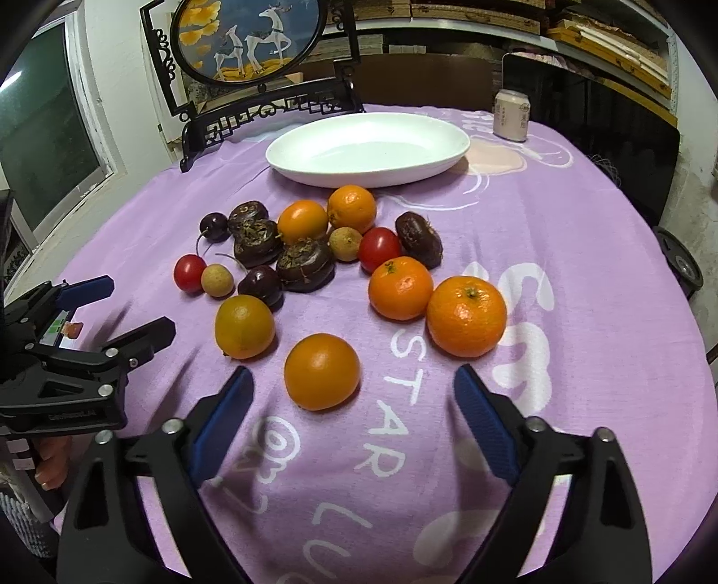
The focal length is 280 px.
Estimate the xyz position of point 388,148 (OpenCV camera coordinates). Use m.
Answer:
(0.045, -0.198, 0.339)

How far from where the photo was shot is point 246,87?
404 mm

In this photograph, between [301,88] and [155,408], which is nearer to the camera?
[155,408]

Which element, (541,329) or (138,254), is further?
(138,254)

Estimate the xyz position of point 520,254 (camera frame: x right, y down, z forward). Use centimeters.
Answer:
(12.7, -3.0, 18.5)

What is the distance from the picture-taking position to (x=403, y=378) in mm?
141

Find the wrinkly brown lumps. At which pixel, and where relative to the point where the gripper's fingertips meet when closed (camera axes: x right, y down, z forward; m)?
(306, 265), offset (-0.033, -0.054, 0.048)

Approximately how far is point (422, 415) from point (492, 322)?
0.058 metres

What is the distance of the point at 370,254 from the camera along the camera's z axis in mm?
180

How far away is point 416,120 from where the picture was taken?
35.9cm

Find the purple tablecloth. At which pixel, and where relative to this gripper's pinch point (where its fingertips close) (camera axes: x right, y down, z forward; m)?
(583,234), offset (0.217, -0.093, 0.064)

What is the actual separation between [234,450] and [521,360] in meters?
0.162

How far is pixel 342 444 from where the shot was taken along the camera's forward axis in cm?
12.0

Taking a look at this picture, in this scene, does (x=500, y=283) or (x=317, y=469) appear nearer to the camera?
(x=317, y=469)

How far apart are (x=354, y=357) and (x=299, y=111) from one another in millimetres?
558

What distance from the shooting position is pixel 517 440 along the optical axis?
0.203 ft

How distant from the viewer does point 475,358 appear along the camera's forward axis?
141 millimetres

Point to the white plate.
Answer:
(453, 150)

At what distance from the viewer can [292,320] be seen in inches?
6.80

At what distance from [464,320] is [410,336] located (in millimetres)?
39
